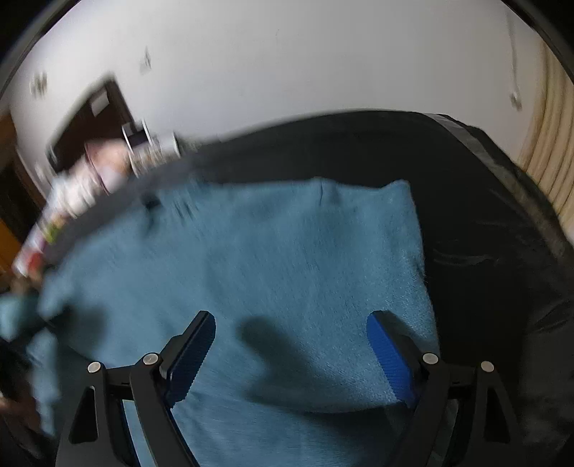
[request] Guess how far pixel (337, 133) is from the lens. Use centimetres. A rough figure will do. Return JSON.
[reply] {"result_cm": 38}
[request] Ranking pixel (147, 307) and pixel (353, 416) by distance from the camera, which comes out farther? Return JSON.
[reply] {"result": "pixel (147, 307)"}
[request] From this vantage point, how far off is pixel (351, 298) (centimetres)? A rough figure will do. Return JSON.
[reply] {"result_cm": 14}
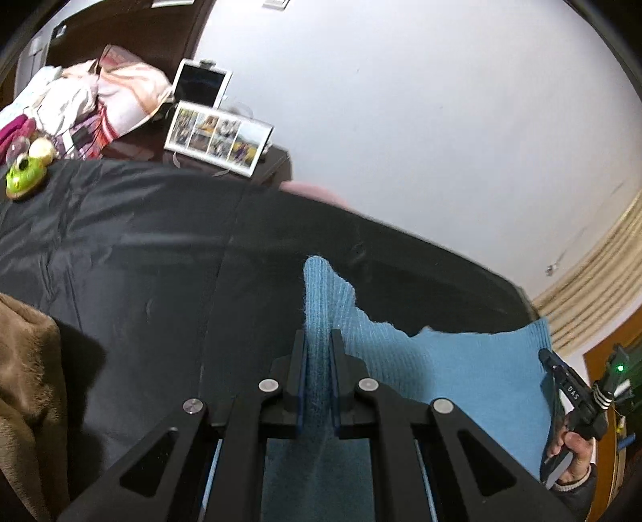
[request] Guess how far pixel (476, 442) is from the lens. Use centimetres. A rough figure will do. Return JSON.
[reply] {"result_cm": 5}
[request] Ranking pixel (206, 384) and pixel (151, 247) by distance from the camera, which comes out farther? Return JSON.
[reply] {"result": "pixel (151, 247)"}
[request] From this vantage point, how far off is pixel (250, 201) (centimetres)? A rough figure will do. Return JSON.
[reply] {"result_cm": 27}
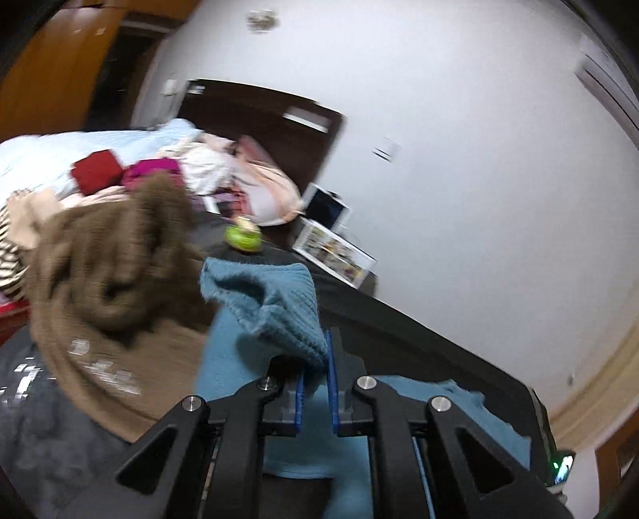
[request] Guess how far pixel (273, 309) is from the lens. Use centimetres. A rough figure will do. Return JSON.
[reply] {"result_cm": 9}
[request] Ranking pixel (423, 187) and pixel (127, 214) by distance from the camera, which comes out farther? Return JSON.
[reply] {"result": "pixel (423, 187)"}
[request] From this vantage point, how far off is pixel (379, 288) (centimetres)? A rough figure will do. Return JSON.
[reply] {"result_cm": 120}
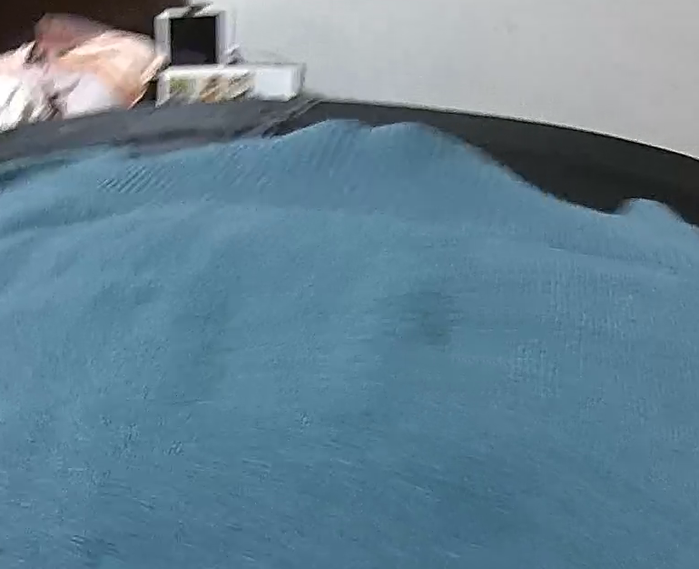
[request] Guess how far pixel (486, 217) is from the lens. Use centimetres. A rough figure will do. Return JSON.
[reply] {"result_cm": 28}
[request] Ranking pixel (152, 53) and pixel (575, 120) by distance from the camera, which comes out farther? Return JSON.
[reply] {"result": "pixel (152, 53)"}
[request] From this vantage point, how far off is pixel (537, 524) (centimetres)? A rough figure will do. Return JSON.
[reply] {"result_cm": 13}
